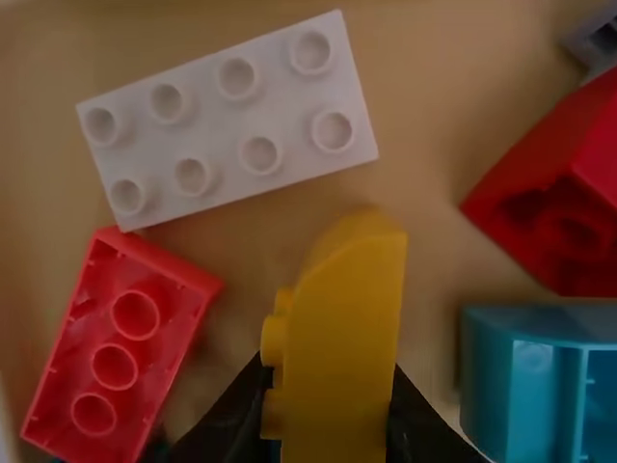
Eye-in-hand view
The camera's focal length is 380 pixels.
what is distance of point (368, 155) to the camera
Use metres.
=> ~0.083 m
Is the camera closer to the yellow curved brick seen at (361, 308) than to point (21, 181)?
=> yes
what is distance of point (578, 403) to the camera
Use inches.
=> ~2.9 in
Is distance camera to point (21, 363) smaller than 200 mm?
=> yes
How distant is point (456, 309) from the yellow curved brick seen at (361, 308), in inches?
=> ~1.7 in
